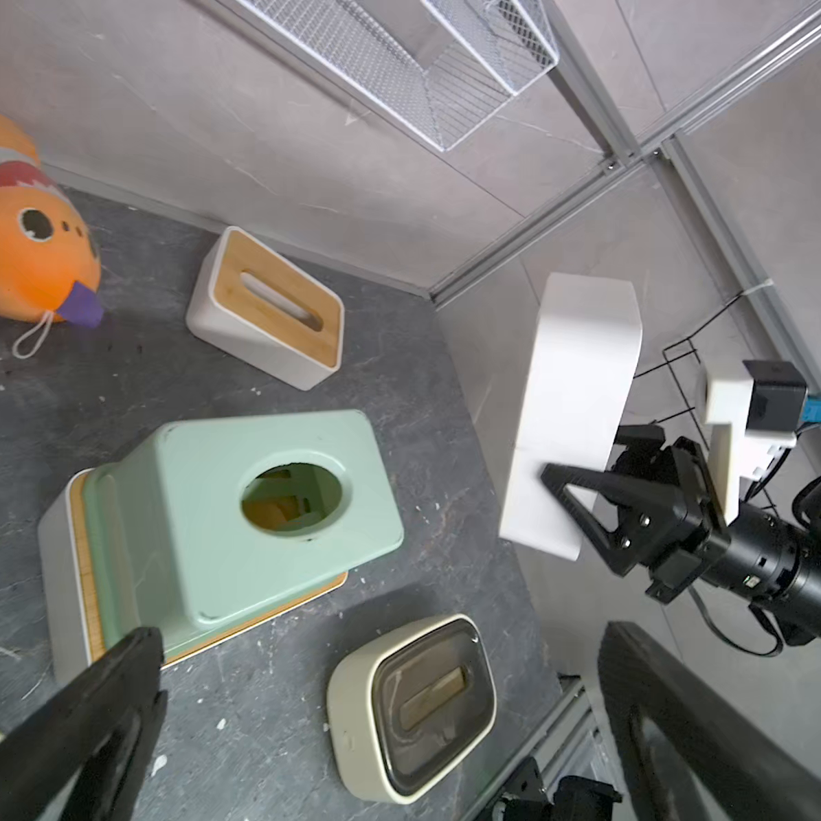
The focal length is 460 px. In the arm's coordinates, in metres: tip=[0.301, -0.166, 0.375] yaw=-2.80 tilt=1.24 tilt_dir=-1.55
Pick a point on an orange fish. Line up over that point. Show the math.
Orange fish: pixel (13, 247)
Spot straight below the gripper: (18, 732)
Offset right in the image ≈ -0.130 m
Offset up in the image ≈ 0.265 m
Image right, in the arm's axes = (cos(yaw), sin(yaw)) = (cos(-2.80), sin(-2.80)) = (-0.942, -0.335)
Image up, in the arm's axes = (-sin(yaw), cos(yaw)) = (0.335, -0.942)
Move = offset right * image right + offset up * image up = -0.130 * (-0.942, -0.335) + 0.265 * (0.335, -0.942) = (0.211, -0.206) m
New position = tip + move = (0.301, -0.166) + (0.211, -0.206) = (0.512, -0.372) m
Length of the move = sqrt(0.211^2 + (-0.206)^2) = 0.295 m
Lined up before the move (within 0.02 m)? 0.295 >= 0.02, so no
